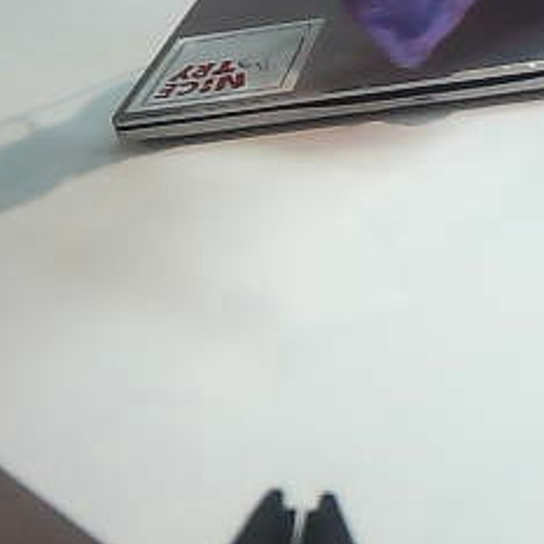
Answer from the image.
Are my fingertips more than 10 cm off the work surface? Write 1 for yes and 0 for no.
1
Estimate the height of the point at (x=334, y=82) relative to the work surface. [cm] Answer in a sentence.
Its height is 2.0 cm.
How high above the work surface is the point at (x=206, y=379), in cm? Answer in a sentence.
Its height is 0.0 cm.
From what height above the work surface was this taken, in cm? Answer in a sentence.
It's 23.2 cm up.
